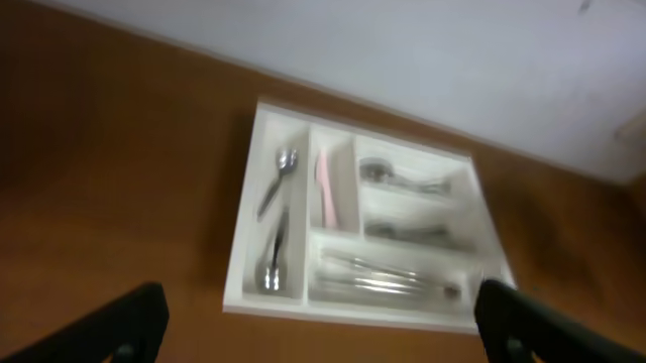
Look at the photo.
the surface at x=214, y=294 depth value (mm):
398
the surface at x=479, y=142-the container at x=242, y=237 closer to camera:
container at x=242, y=237
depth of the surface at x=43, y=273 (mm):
351
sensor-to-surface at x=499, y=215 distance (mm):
662
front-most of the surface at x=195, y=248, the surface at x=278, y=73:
surface at x=195, y=248
